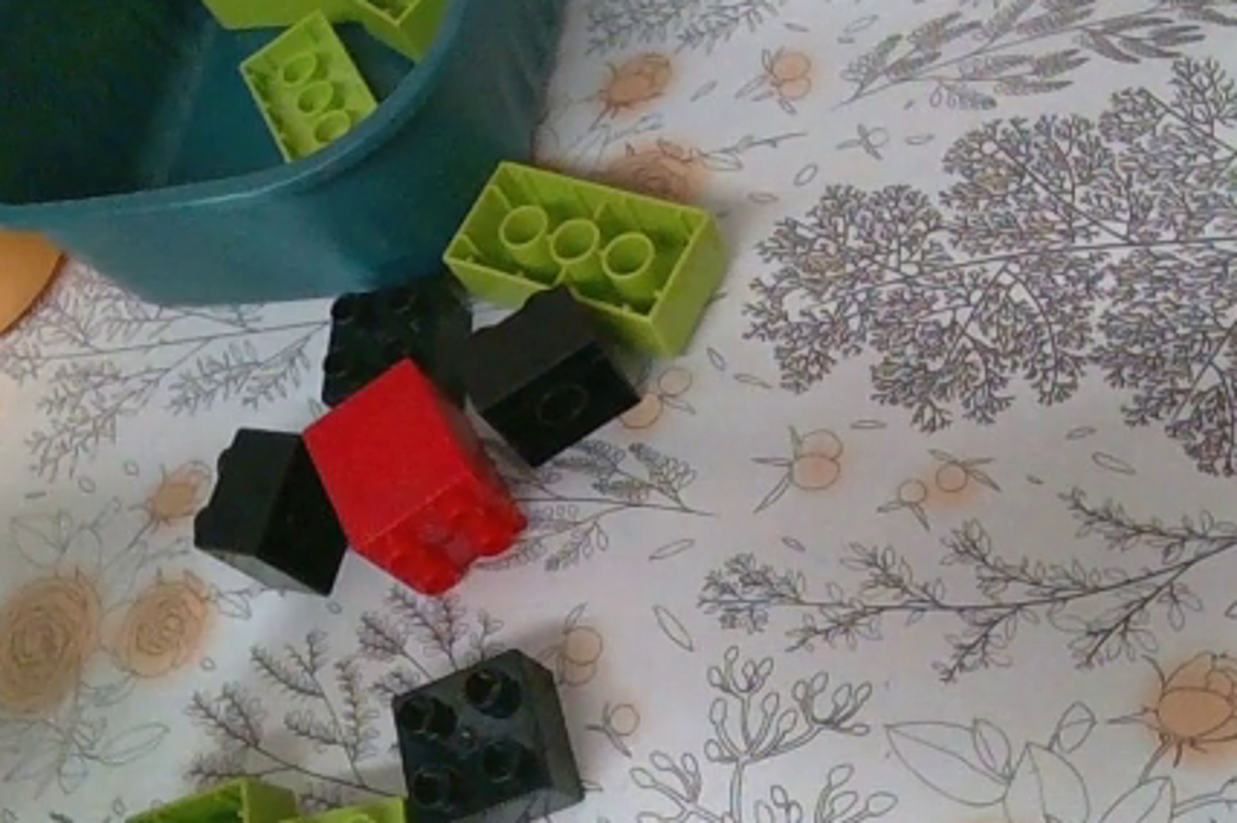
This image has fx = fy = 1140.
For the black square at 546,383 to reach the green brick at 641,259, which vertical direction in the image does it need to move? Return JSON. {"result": "up"}
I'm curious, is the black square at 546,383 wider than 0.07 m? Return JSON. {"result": false}
